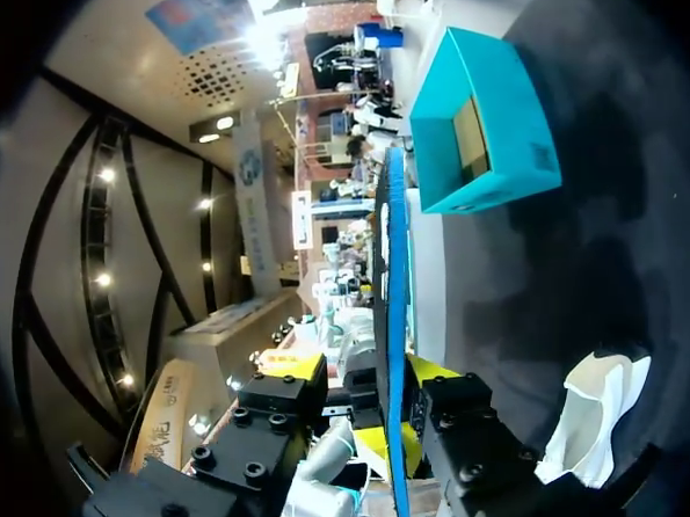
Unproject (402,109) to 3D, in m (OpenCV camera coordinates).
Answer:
(1.029, -2.815, 3.882)

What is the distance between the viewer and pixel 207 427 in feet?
9.535

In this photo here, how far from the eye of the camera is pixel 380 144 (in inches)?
89.94

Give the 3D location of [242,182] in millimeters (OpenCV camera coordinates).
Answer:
(-2823, -2080, 6076)

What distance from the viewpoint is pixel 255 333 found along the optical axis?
5.415 meters

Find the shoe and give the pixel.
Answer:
(590, 427)

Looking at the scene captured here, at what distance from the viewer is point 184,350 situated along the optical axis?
4.140 m

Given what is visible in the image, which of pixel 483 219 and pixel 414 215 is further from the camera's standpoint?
pixel 414 215

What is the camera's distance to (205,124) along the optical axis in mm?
5278

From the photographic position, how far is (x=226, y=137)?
5535mm

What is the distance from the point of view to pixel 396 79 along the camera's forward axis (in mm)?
3939

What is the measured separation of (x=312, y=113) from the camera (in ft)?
19.228

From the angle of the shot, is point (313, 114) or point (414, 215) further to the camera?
point (313, 114)

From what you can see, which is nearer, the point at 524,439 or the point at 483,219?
the point at 524,439

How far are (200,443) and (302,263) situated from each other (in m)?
5.285

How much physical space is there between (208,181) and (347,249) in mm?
5261

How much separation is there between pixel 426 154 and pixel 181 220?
6.145 metres

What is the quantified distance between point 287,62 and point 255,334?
687.9 centimetres
